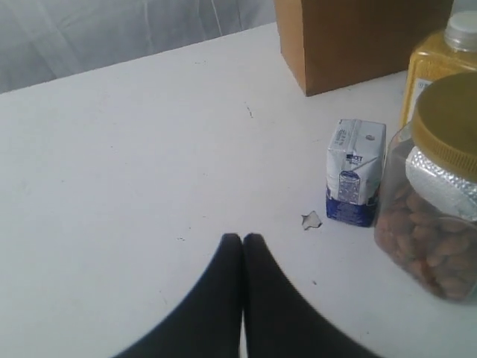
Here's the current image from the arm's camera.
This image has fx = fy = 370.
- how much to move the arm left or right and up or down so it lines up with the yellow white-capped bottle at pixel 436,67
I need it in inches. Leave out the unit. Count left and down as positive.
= (-7.2, -1.3)
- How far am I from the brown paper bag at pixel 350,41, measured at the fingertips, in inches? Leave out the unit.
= 16.3
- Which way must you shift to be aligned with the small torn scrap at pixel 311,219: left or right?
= right
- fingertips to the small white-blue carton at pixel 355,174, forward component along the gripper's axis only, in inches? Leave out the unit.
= 7.7
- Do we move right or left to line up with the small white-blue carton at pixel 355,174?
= right
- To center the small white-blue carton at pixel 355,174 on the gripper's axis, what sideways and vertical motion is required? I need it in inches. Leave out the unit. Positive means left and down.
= (-4.0, 2.0)
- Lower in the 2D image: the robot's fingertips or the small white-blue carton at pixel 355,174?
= the robot's fingertips
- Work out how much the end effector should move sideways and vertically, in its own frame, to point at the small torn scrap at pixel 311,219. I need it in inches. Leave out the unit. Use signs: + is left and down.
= (-3.0, 4.7)
